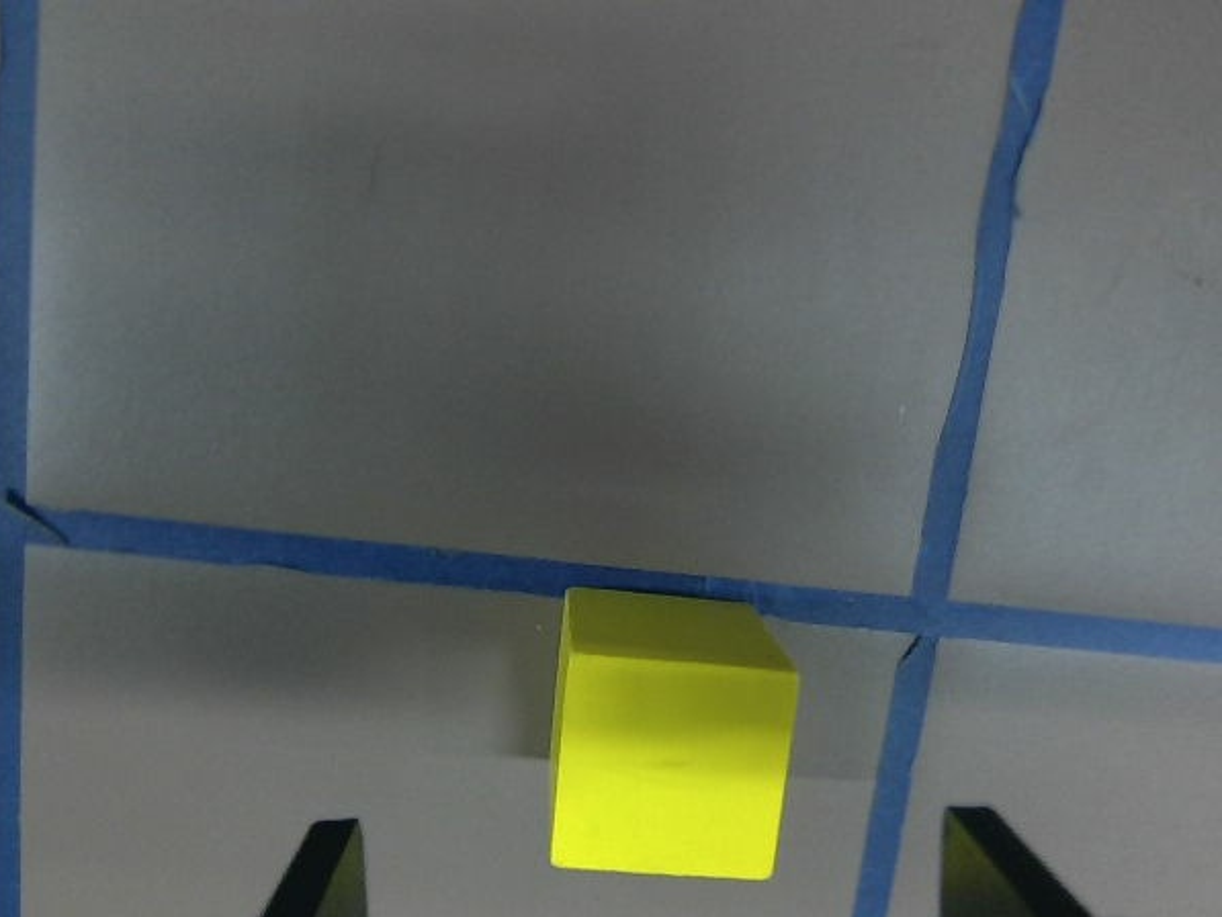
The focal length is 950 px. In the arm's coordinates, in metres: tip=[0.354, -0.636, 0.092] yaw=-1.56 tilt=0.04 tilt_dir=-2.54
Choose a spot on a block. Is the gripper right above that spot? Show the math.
Block: pixel (678, 690)
Spot straight below the gripper: (628, 737)
Error right in the picture ≈ 0.010 m
Error up in the picture ≈ 0.010 m
Picture right, in the arm's axes = (cos(yaw), sin(yaw)) = (cos(-1.56), sin(-1.56)) = (0.011, -1.000)
Picture up, in the arm's axes = (-sin(yaw), cos(yaw)) = (1.000, 0.011)
Move = error right · picture right + error up · picture up = 0.010 · (0.011, -1.000) + 0.010 · (1.000, 0.011) = (0.010, -0.010) m
Target = tip + move = (0.354, -0.636) + (0.010, -0.010) = (0.364, -0.646) m
Length of the move = √(0.010² + (-0.010)²) = 0.014 m
Lined up (within 0.02 m)? 0.014 < 0.02, so yes
